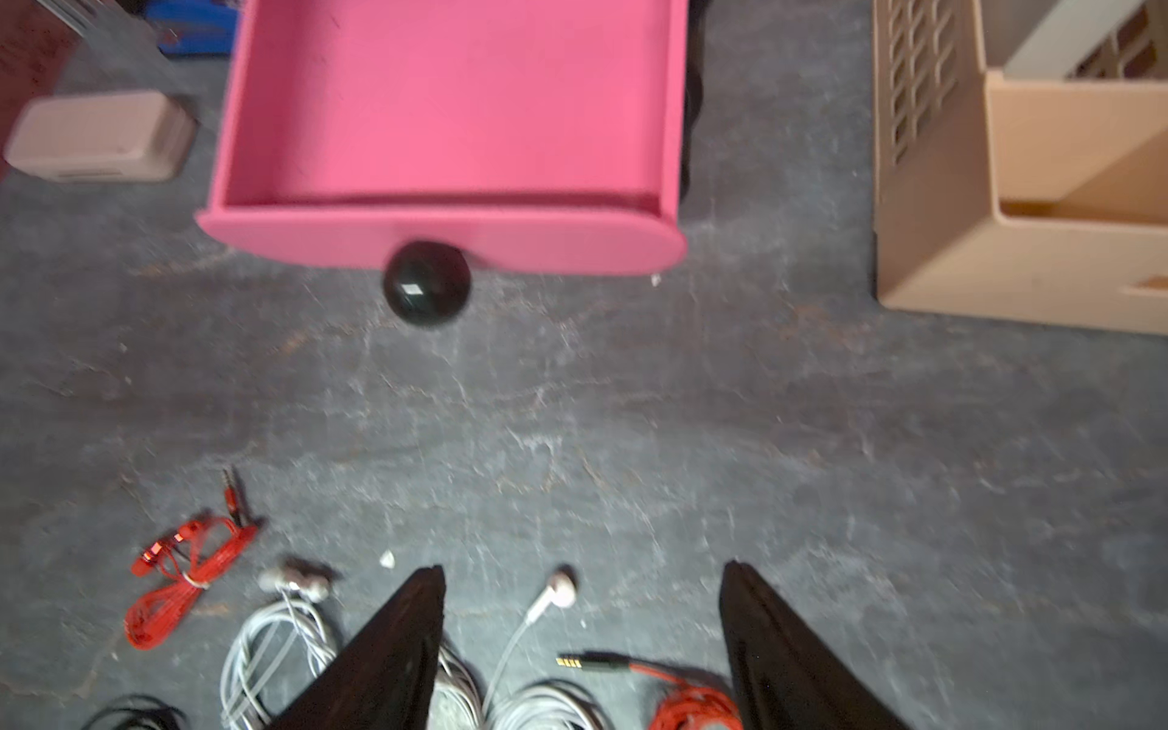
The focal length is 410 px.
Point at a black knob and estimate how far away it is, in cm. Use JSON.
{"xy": [427, 272], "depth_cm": 13.8}
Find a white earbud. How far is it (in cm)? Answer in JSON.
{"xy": [557, 594], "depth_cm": 22.8}
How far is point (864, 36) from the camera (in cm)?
30.5
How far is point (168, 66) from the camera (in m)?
0.423
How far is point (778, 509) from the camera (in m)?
0.233
